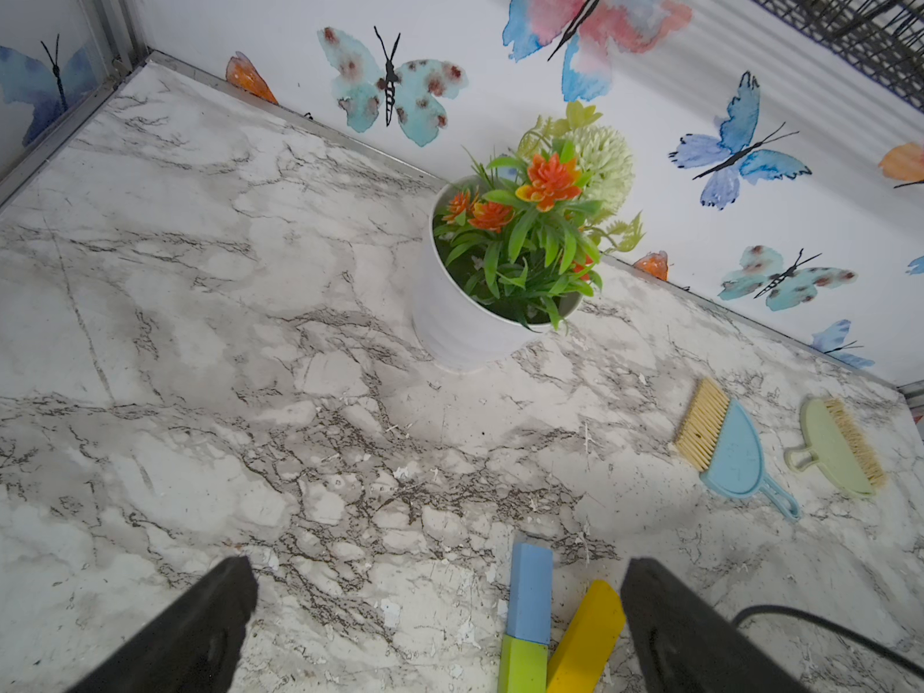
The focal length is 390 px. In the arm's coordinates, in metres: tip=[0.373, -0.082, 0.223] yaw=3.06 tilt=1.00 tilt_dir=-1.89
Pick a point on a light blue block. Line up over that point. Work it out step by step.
Light blue block: at (532, 591)
Spot straight below the gripper: (333, 574)
Offset right in the picture ≈ 0.145 m
Offset up in the picture ≈ -0.010 m
Picture right, in the arm's axes = (cos(yaw), sin(yaw)) = (cos(3.06), sin(3.06)) = (-0.997, 0.082)
Picture up, in the arm's axes = (-sin(yaw), cos(yaw)) = (-0.082, -0.997)
Move = offset right × picture right + offset up × picture up = 0.145 × (-0.997, 0.082) + (-0.010) × (-0.082, -0.997) = (-0.144, 0.022) m
Target = tip + move = (0.373, -0.082) + (-0.144, 0.022) = (0.229, -0.060) m
Length of the move = √((-0.144)² + 0.022²) = 0.146 m
Lined up already (within 0.02 m)? 0.146 ≥ 0.02, so no
